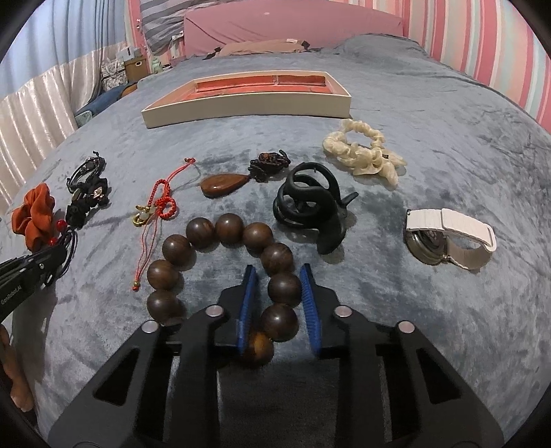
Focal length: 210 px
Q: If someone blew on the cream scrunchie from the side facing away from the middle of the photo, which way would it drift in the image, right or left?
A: left
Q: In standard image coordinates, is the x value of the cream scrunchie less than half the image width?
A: no
